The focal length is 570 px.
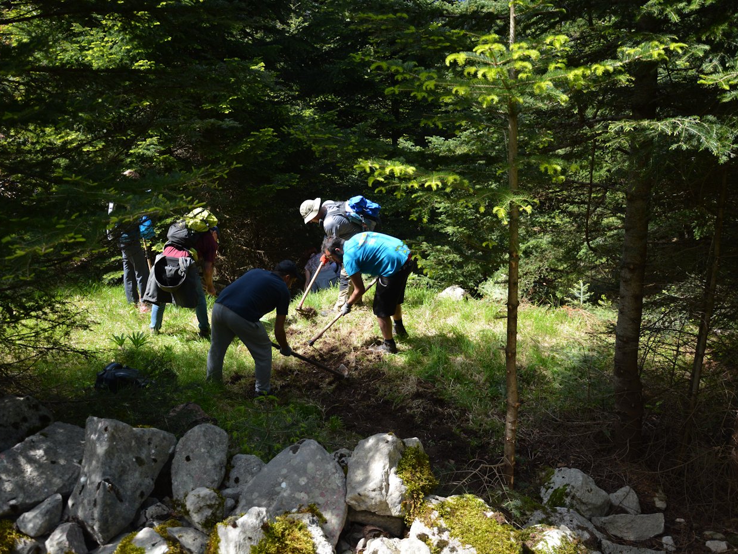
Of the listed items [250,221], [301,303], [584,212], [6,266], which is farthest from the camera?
[250,221]

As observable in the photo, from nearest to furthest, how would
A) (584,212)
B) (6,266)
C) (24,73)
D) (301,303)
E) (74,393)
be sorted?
(6,266) < (24,73) < (74,393) < (584,212) < (301,303)

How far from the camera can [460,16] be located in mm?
4959

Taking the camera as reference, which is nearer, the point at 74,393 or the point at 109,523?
the point at 109,523

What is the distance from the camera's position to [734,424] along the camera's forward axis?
500cm

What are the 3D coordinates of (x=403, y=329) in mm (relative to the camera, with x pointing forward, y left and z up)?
(7751, -466, -723)

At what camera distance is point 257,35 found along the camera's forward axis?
1269cm

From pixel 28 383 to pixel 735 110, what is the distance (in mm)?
6096

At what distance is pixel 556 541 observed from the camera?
3815 millimetres

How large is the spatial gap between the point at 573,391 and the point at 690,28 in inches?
144

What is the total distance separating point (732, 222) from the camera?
197 inches

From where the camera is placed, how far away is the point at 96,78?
4398 millimetres

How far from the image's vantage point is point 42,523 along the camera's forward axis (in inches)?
141

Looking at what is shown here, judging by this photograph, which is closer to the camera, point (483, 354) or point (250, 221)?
point (483, 354)

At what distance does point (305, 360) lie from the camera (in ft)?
22.3

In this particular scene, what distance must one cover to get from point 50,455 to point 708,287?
5.38 m

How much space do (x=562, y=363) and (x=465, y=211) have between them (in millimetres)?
2911

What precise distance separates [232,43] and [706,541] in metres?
10.3

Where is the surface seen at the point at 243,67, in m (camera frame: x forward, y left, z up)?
(4.80, 1.07, 1.78)

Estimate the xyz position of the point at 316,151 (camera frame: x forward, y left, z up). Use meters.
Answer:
(4.21, 0.39, 0.93)

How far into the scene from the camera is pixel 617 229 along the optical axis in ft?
22.1

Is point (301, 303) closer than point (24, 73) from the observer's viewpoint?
No

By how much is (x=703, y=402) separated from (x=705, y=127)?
2551mm
